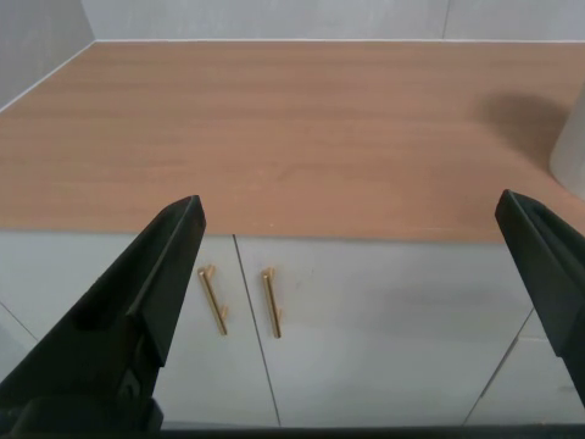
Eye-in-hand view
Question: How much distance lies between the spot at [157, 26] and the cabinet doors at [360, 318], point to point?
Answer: My estimate is 31.6 in.

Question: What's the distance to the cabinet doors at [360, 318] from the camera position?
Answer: Estimated at 23.6 in.

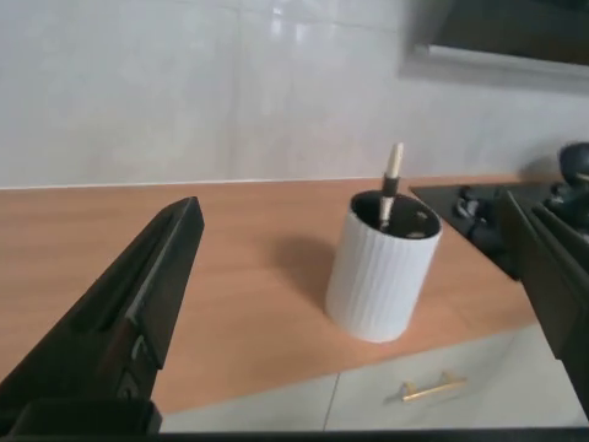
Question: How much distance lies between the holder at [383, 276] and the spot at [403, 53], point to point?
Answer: My estimate is 27.8 in.

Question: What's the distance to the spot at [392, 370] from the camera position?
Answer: Estimated at 26.7 in.

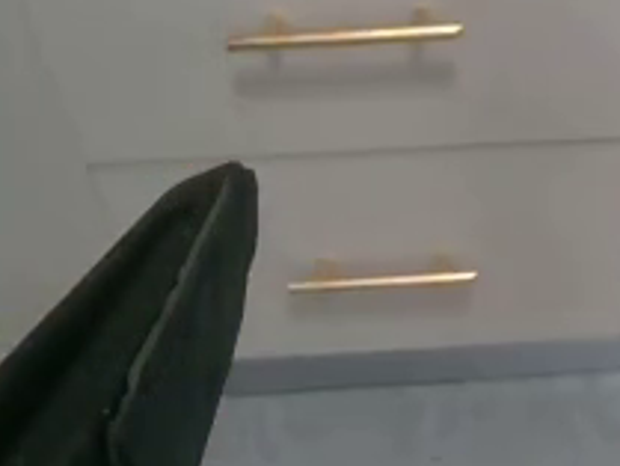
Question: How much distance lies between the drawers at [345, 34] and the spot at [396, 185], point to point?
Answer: My estimate is 5.8 in.

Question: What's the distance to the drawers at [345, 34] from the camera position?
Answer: Estimated at 25.7 in.

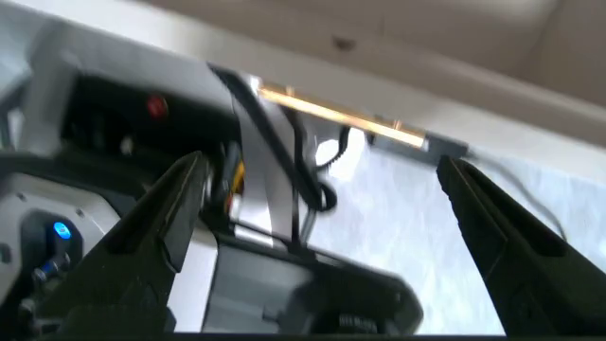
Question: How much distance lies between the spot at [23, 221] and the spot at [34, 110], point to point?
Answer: My estimate is 10.7 in.

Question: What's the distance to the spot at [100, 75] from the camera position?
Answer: Estimated at 18.3 in.

